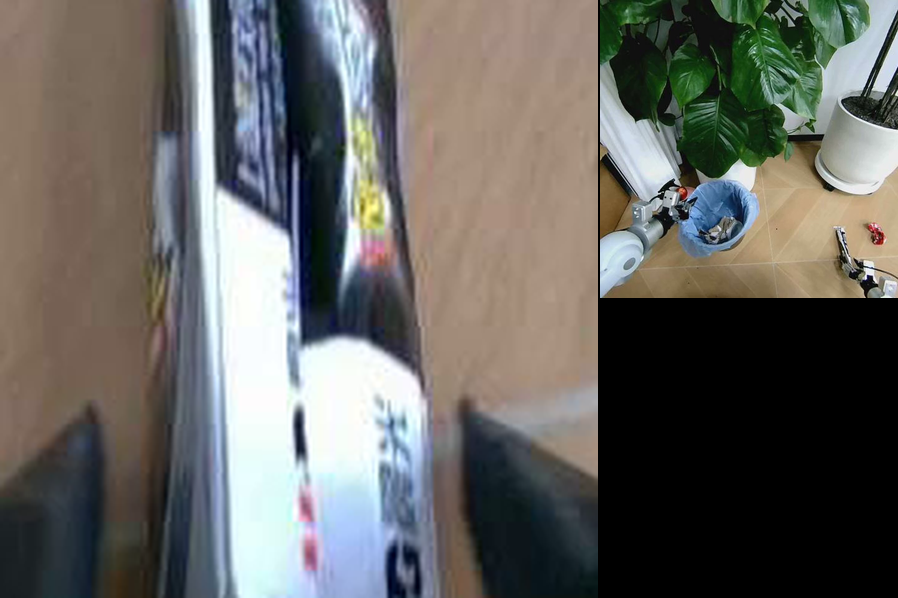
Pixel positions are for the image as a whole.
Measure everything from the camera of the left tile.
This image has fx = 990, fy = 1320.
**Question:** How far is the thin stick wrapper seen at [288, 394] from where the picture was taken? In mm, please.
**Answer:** 123mm

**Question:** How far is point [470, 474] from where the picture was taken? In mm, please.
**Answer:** 136mm

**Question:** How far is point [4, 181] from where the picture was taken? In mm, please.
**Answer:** 183mm

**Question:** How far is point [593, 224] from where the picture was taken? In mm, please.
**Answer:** 174mm

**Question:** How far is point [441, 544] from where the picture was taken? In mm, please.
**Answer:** 153mm

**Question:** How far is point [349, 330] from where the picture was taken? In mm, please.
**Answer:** 132mm

